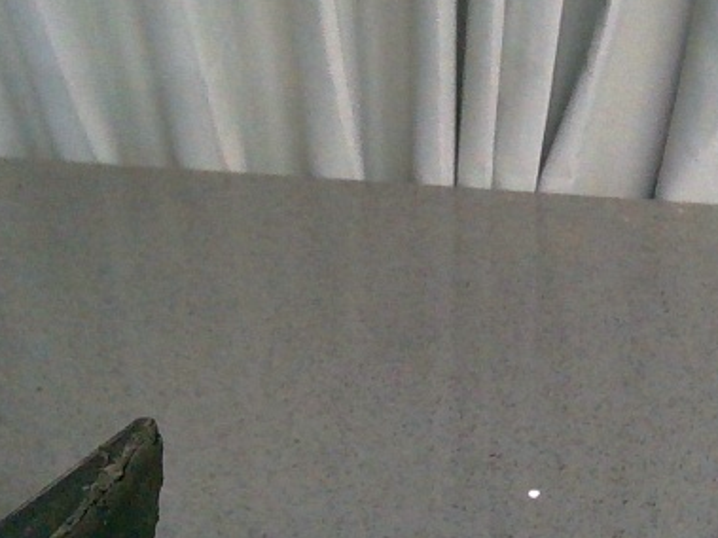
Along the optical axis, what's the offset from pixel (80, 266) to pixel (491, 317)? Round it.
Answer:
about -9 centimetres
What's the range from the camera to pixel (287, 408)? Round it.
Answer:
about 45 centimetres
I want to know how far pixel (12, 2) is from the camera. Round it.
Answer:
about 70 centimetres
